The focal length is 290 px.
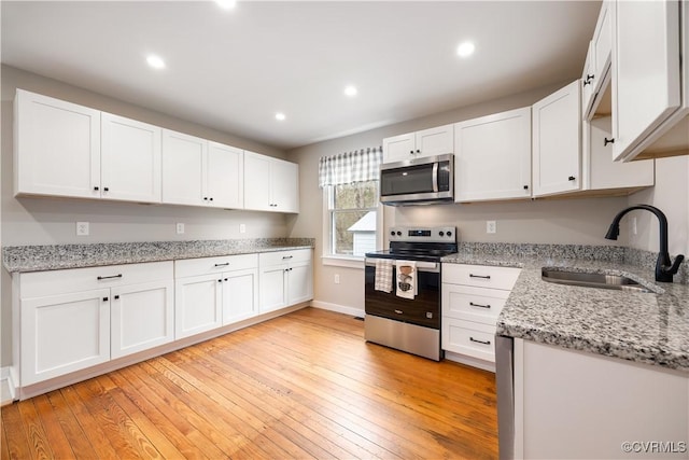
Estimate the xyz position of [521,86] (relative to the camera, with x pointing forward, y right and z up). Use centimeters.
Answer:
(254, 158, 127)

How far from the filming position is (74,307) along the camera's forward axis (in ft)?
6.75

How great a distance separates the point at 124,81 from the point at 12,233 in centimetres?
146

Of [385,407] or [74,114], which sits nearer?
[385,407]

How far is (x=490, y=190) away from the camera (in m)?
2.53

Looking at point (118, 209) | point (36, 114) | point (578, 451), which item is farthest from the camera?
point (118, 209)

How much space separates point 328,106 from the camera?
2932 millimetres

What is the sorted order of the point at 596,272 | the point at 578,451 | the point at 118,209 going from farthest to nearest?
1. the point at 118,209
2. the point at 596,272
3. the point at 578,451

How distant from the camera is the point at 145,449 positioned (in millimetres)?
1492

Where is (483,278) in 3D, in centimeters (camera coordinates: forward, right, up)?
(230, 112, -39)

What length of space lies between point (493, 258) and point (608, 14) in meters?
1.74

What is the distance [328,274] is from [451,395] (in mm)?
2311

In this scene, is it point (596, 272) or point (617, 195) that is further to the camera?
point (617, 195)

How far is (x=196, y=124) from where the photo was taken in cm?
339

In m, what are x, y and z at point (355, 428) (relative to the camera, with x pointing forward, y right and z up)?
(1.65, 0.07, -1.15)

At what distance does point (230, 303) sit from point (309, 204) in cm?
179

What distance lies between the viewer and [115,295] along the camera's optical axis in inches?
88.2

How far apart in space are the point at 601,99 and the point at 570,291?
1.21 meters

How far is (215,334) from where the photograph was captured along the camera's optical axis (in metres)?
3.04

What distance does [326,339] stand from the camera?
2.95 meters

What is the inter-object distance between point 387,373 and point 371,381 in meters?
0.18

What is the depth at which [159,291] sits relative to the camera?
2.52 m

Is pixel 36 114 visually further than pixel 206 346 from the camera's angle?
No
